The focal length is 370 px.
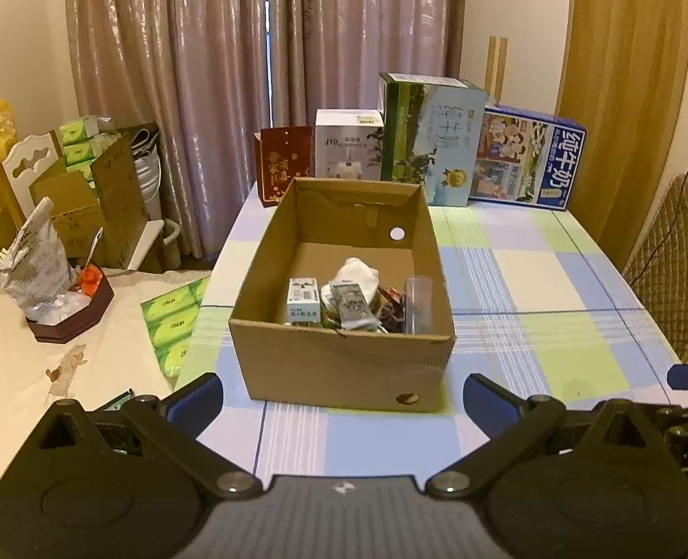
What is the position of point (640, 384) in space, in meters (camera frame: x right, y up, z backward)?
(0.456, -0.160, -0.406)

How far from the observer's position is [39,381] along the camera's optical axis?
0.679 m

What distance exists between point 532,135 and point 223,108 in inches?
53.78

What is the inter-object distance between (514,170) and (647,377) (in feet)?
1.785

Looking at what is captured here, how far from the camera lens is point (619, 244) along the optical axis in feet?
3.327

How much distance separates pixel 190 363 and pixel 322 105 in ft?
4.506

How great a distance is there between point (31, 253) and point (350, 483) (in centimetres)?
116.0

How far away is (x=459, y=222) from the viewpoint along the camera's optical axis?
2.441ft

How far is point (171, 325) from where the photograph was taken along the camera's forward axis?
2.416 ft

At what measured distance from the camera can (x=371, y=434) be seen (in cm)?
37.8

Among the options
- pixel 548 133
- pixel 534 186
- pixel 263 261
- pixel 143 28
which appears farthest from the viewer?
pixel 143 28

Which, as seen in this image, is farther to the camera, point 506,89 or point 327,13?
point 327,13

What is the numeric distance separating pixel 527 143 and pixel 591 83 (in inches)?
11.86

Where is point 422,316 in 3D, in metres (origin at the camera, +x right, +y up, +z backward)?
(0.090, -0.042, -0.413)

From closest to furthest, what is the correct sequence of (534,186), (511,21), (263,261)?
1. (263,261)
2. (534,186)
3. (511,21)

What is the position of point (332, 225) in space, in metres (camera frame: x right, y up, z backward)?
(-0.019, 0.095, -0.635)

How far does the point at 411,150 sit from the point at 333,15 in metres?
1.030

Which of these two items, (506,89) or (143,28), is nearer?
(506,89)

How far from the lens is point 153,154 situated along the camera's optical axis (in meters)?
1.364

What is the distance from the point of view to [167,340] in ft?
2.307

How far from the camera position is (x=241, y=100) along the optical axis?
146.3 centimetres

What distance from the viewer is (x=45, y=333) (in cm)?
76.6
